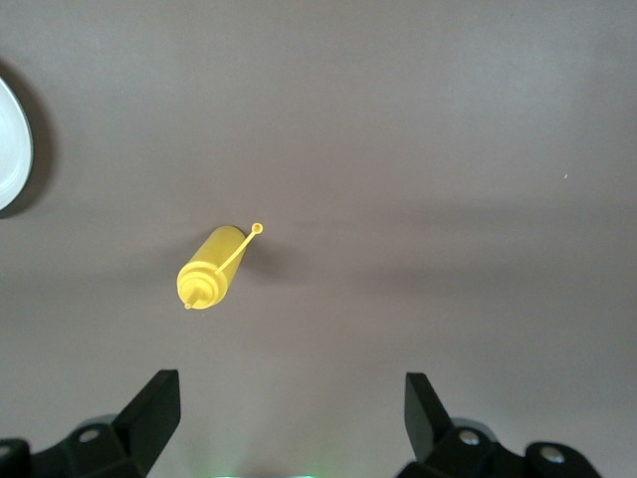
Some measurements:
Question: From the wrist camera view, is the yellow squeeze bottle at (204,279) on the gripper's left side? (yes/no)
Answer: yes

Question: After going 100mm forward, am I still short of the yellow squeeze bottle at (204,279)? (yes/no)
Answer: yes

